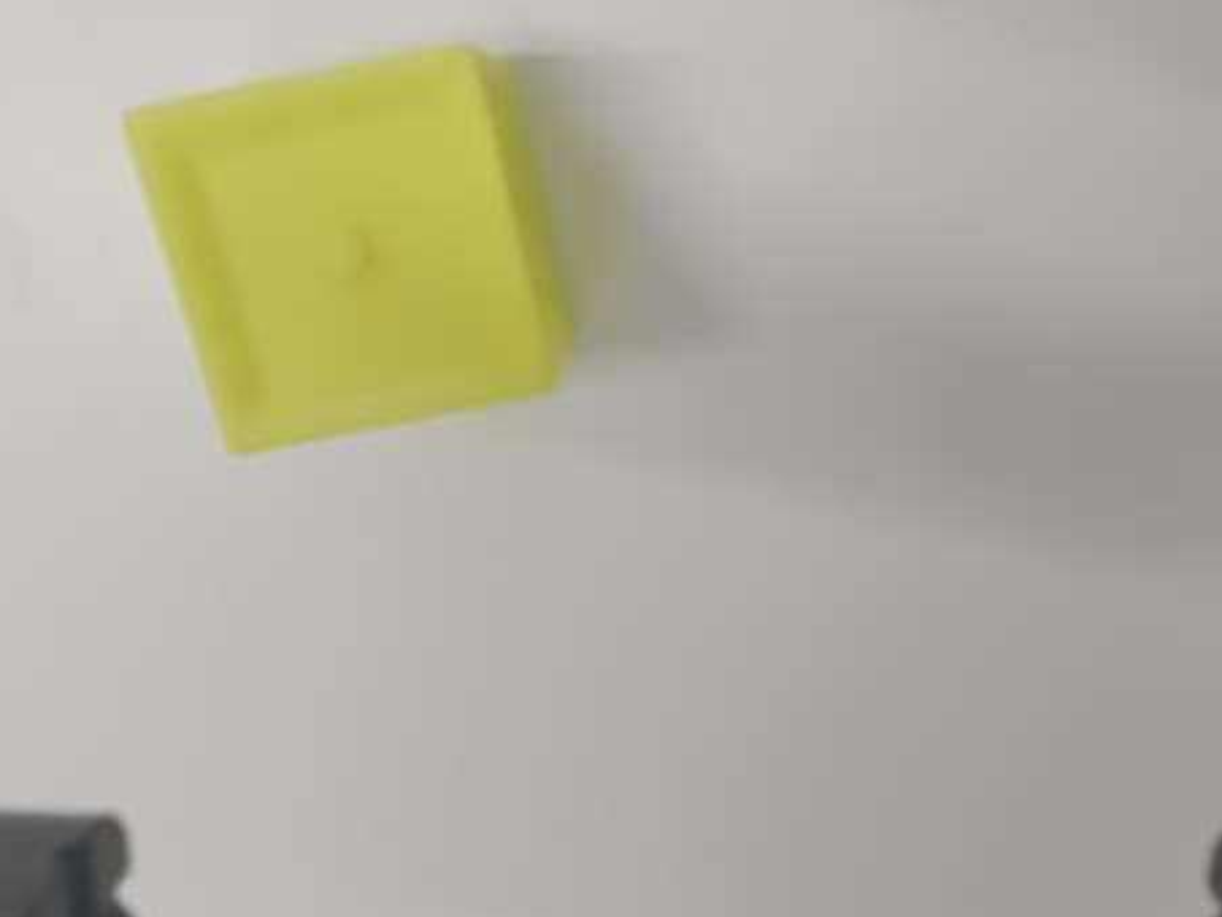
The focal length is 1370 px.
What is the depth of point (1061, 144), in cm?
26.0
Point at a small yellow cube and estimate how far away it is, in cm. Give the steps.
Location: (350, 212)
Endpoints: (316, 74), (390, 423)
Size in the image = sqrt((390 - 316)^2 + (423 - 74)^2) = 357 px
Actual size: about 5.4 cm
Depth = focal length * actual size / size in the image = 1370 * 5.4 / 357 = 20.7 cm
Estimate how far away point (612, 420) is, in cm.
27.3
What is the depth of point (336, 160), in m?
0.212
